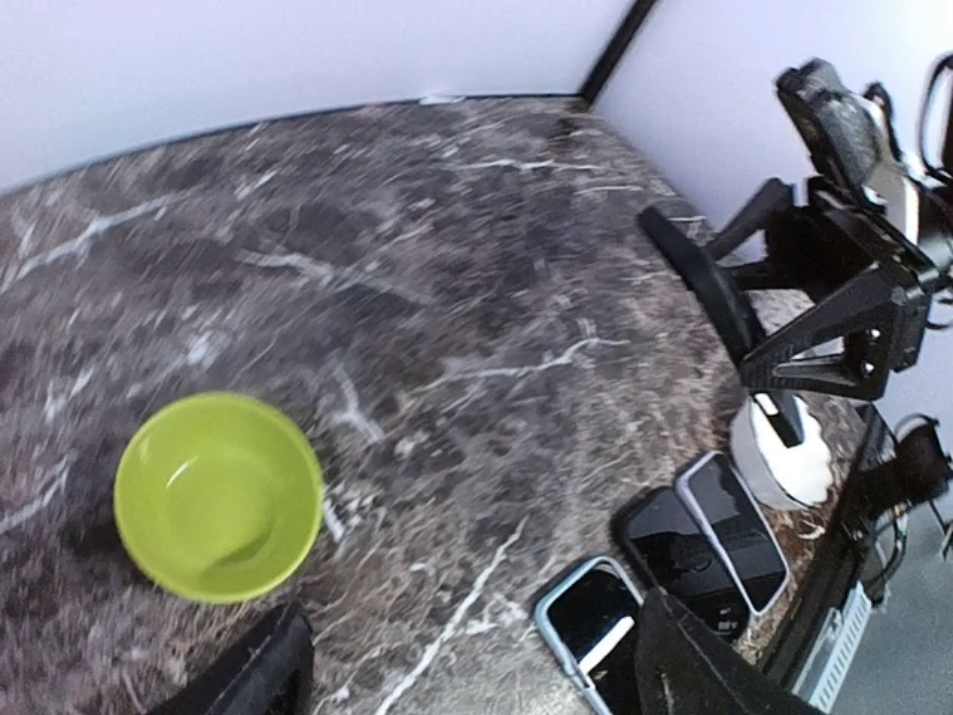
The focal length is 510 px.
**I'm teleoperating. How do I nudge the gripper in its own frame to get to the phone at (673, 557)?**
Using the gripper's own axes, the move from the fingertips to the phone at (673, 557) is 0.161 m to the right, 0.200 m down and 0.202 m forward.

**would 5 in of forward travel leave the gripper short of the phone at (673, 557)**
yes

